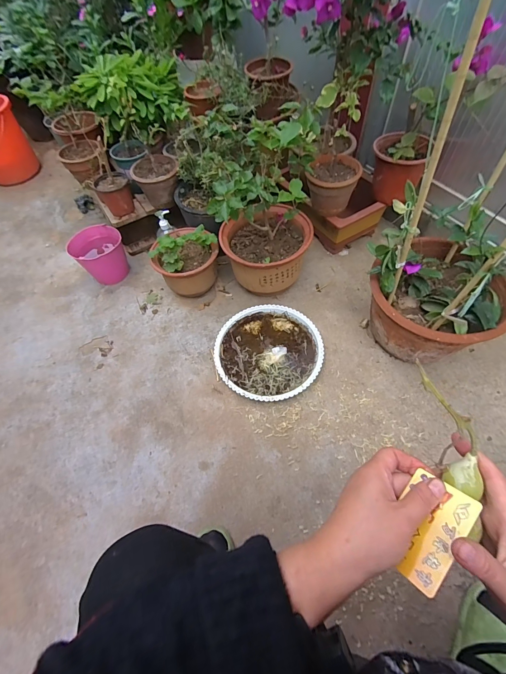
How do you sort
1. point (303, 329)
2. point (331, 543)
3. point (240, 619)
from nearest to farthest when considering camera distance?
point (240, 619) → point (331, 543) → point (303, 329)

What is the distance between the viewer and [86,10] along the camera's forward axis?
113.2cm

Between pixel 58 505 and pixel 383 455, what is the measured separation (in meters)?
0.840

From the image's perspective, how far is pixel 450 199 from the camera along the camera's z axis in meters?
1.011

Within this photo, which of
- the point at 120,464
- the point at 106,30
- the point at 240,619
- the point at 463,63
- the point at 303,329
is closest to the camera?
the point at 240,619

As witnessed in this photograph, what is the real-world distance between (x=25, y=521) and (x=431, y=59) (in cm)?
155.9

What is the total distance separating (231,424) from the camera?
2.764ft

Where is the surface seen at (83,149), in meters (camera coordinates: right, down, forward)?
(-0.655, -0.727, 1.179)

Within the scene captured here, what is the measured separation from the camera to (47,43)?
1.241 meters

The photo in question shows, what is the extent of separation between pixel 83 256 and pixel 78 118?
22.26 inches

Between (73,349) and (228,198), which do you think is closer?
(228,198)

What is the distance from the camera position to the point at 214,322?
3.372 ft

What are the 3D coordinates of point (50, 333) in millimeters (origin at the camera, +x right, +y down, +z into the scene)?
(-699, -12, 1053)

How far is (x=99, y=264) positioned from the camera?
3.571 feet

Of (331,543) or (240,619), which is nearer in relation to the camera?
(240,619)

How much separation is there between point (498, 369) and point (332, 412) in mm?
534

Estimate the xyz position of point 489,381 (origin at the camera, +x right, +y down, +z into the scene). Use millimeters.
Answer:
(692, 129, 893)

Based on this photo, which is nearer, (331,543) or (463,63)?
(331,543)

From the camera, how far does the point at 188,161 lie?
3.270ft

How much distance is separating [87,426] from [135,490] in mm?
244

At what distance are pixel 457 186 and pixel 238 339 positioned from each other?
0.851 meters

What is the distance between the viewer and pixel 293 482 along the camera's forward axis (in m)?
0.759

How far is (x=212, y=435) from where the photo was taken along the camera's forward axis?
32.70 inches
